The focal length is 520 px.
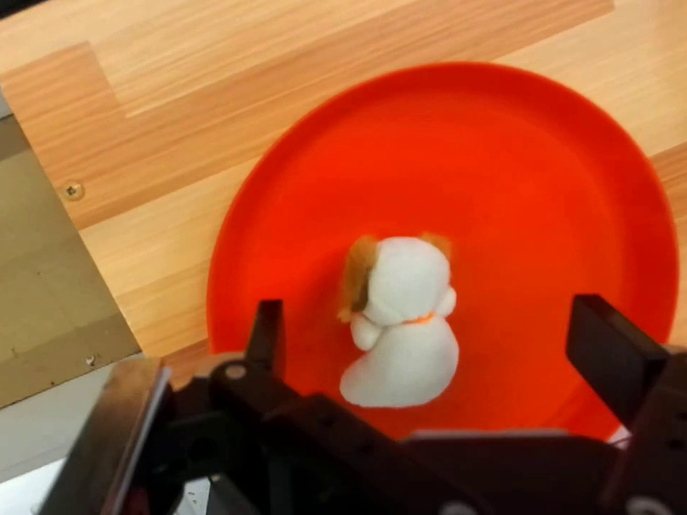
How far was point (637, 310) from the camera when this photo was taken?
0.698 ft

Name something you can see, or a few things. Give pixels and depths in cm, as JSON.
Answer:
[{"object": "teddy bear", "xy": [407, 350], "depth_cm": 19.3}, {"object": "orange plate", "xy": [527, 187], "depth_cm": 21.1}]

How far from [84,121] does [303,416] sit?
0.163 meters

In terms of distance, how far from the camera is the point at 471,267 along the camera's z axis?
0.220m

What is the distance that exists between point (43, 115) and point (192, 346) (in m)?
0.108

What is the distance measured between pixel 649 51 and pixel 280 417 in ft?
0.677

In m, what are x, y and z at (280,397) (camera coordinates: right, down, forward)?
(-0.012, 0.027, 0.102)

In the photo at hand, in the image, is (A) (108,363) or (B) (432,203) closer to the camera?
(B) (432,203)

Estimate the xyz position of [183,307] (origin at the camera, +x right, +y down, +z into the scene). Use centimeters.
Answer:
(-6.8, 2.1, 22.1)

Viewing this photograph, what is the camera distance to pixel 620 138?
7.55 inches

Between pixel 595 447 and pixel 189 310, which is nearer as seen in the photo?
pixel 595 447

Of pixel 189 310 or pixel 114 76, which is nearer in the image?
pixel 114 76

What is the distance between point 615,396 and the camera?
0.430 ft

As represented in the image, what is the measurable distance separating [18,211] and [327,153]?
0.195 meters

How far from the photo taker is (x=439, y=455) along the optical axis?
0.089m

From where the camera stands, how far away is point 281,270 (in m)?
0.219

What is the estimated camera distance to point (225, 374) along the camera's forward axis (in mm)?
112

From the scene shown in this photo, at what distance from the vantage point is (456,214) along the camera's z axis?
0.710 feet
